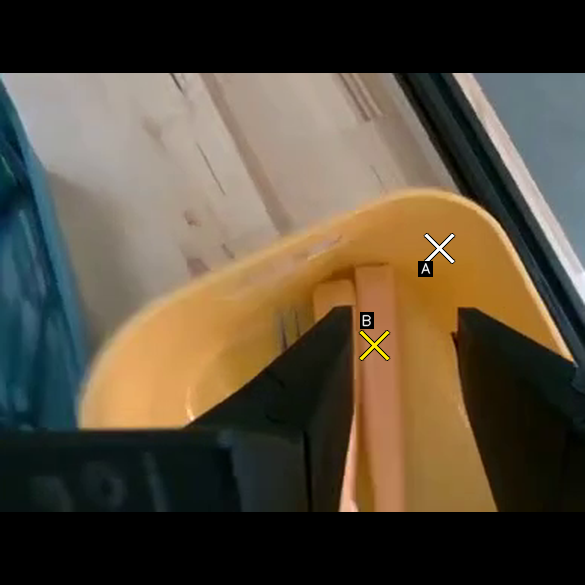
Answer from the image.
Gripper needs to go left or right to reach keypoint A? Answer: Right, judging by the image.
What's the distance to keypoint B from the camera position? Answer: Approximately 8.3 inches.
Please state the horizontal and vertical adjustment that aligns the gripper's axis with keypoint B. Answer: Shift it 0.3 inches left and 2.4 inches down.
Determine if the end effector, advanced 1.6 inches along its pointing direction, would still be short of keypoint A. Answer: yes
